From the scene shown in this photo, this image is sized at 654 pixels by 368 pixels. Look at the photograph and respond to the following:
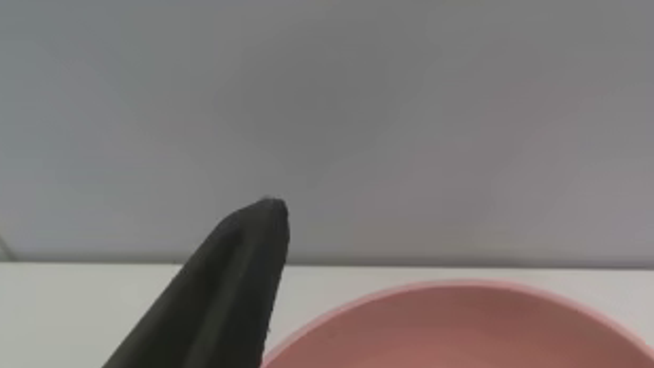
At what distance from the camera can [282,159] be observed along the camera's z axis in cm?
28.9

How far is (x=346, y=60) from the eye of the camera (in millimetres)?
251

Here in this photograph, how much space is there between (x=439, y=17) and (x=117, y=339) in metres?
0.197

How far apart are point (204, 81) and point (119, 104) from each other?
0.121ft

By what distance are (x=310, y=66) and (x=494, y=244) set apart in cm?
11.7

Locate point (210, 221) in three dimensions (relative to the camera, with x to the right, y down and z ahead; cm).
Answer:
(-5.1, 1.7, 32.0)

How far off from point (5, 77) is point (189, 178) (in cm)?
7.5

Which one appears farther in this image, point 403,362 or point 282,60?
point 282,60

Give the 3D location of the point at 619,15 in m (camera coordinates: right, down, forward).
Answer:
(0.097, -0.056, 0.223)

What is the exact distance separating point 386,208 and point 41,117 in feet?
0.459

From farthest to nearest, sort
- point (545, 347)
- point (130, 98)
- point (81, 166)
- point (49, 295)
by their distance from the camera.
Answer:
1. point (49, 295)
2. point (81, 166)
3. point (130, 98)
4. point (545, 347)

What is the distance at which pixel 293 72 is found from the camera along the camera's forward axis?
259mm

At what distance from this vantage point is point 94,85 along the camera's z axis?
276mm

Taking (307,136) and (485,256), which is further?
(485,256)

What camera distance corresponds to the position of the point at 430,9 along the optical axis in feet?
0.764

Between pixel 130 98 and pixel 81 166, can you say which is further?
pixel 81 166

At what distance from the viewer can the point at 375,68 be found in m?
0.252

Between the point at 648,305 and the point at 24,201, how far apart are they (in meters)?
0.284

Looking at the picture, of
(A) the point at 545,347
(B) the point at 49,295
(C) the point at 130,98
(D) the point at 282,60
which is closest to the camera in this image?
(A) the point at 545,347

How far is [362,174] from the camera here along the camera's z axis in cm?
28.8

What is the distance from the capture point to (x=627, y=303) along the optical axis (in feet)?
0.966

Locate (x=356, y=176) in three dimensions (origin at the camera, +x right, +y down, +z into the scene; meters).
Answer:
(0.013, -0.003, 0.289)

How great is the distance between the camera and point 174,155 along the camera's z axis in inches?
11.63
